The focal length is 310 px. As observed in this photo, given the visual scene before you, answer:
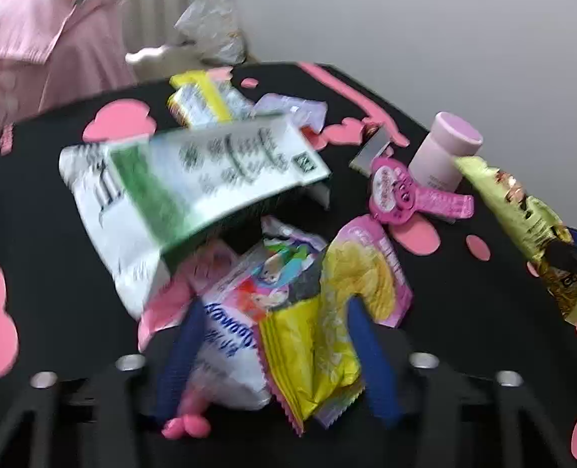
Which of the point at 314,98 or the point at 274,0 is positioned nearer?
the point at 314,98

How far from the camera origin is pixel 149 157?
0.131 meters

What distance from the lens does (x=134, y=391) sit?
6.4cm

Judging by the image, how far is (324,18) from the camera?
36.07 inches

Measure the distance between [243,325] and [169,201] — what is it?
6.2 centimetres

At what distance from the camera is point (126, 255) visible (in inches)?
4.48

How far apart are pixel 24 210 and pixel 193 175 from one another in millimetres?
156

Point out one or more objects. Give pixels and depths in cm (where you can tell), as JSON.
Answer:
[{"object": "green-and-white bag", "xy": [198, 174], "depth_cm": 14.6}, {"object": "yellow-and-pink chip bag", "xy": [338, 308]}, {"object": "pink paddle-shaped pack", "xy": [403, 195], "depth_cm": 22.2}]

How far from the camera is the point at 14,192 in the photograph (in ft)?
0.578

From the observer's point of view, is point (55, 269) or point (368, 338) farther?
point (55, 269)

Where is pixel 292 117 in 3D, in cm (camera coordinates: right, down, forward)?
(0.4, -11.3, 28.3)

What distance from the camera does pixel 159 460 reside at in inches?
4.02

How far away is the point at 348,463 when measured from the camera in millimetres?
116

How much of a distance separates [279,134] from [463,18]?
651 mm

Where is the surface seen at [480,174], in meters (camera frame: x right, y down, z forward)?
(0.122, -0.037, 0.165)

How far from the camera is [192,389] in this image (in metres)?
0.109

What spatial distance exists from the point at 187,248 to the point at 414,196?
17.7cm

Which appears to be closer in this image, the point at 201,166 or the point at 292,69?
the point at 201,166
